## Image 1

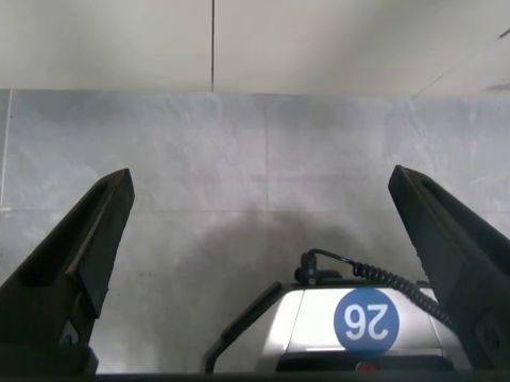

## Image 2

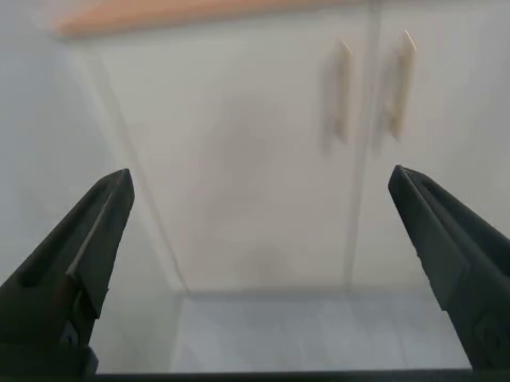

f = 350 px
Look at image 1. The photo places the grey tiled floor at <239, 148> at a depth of 76 centimetres.
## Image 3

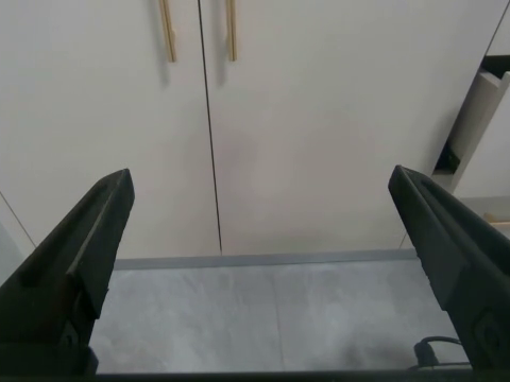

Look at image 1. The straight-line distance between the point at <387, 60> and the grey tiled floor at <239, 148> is 33 centimetres.
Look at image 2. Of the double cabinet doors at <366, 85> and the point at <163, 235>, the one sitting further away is the point at <163, 235>.
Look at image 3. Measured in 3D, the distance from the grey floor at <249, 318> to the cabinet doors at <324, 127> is 46 centimetres.
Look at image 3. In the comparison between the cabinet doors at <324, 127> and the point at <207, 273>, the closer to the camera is the cabinet doors at <324, 127>.
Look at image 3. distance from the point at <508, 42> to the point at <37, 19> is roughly 64 centimetres
